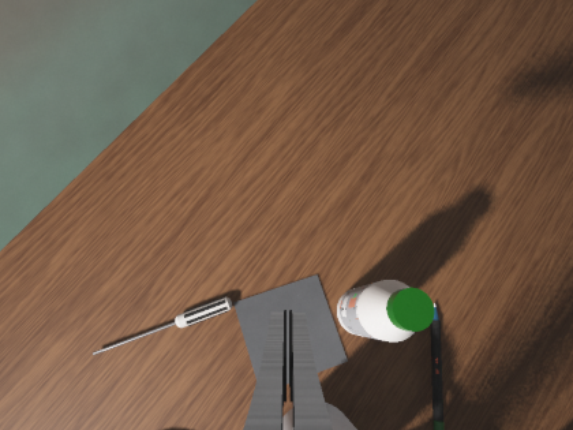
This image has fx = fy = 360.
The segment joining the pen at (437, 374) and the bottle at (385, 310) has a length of 0.16 metres.
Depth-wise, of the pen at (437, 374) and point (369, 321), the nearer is point (369, 321).
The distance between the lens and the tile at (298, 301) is 0.38 metres.
